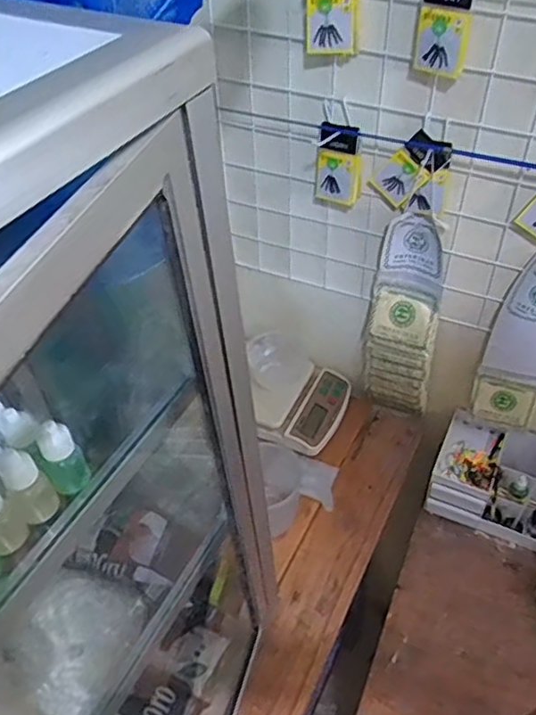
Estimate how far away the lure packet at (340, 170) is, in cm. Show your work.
Endpoints: (341, 125), (337, 206)
Physical size ≈ 10.2 cm
Apparent size = √((341 − 337)² + (206 − 125)²) = 81 px
Focal length ≈ 630 px
Depth = focal length × physical size ÷ apparent size = 630 × 10.2 ÷ 81 = 79.3 cm
